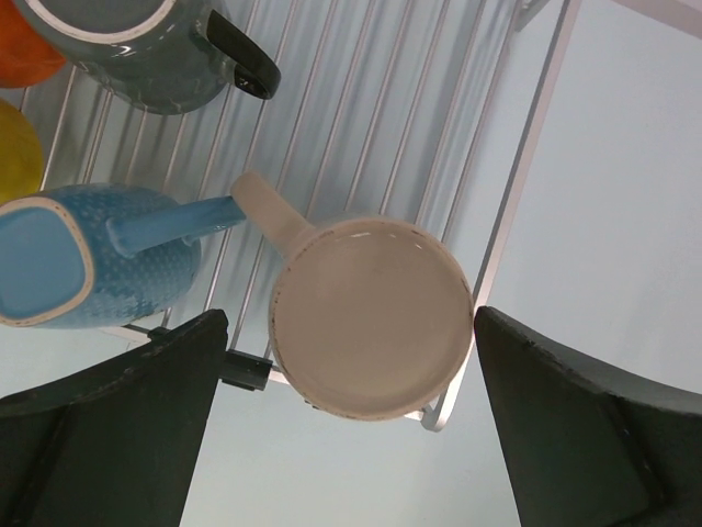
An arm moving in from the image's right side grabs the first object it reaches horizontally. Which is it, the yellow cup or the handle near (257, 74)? The handle
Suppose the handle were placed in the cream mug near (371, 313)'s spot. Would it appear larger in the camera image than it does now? Yes
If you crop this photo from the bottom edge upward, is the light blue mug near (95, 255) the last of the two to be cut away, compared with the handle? No
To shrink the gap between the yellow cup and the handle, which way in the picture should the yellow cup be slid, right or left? Right
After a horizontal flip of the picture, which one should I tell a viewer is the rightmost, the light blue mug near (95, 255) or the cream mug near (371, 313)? The light blue mug
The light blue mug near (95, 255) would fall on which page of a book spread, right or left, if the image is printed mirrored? Right
